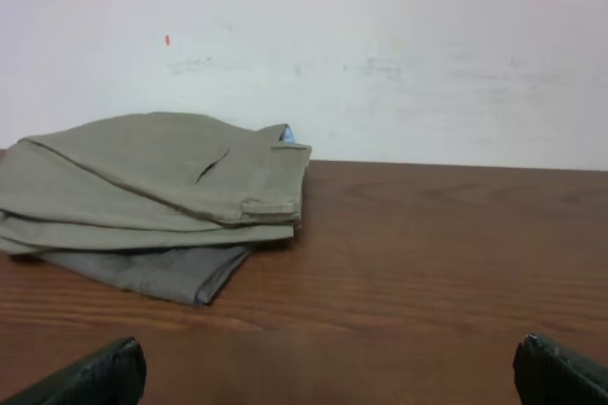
How far am I from the pale grey garment seen at (x=179, y=275), measured at the fingertips?
A. 64.2 centimetres B. 41.9 centimetres C. 27.3 centimetres
C.
